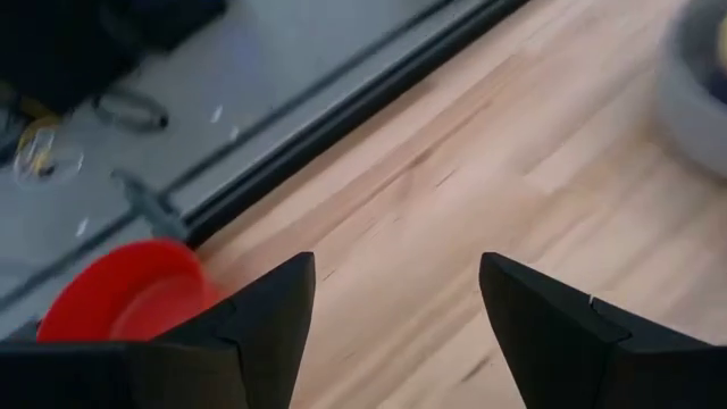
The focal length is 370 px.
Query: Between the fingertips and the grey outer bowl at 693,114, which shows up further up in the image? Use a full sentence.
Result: In the image, the grey outer bowl at 693,114 appears further up.
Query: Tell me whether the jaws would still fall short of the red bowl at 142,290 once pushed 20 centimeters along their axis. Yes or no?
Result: no
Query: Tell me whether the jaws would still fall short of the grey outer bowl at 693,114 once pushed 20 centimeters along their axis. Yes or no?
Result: no
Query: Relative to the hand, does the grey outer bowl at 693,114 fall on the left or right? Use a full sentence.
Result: Relative to my fingers, the grey outer bowl at 693,114 is on my right.
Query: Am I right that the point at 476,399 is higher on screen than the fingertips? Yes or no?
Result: No.
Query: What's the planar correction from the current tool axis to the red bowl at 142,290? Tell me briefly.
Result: Go 184 millimeters to the left and 101 millimeters down.
